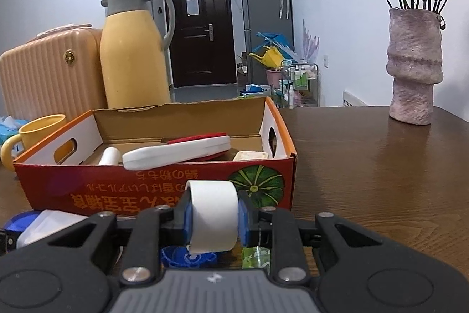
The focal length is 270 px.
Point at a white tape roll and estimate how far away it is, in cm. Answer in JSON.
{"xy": [214, 199], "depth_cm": 12.1}
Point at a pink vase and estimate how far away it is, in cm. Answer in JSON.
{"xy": [413, 52], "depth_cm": 39.2}
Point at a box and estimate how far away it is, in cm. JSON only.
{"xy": [77, 186], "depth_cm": 25.3}
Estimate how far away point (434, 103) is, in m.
0.584
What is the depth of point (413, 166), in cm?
30.7
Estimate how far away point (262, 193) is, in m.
0.239
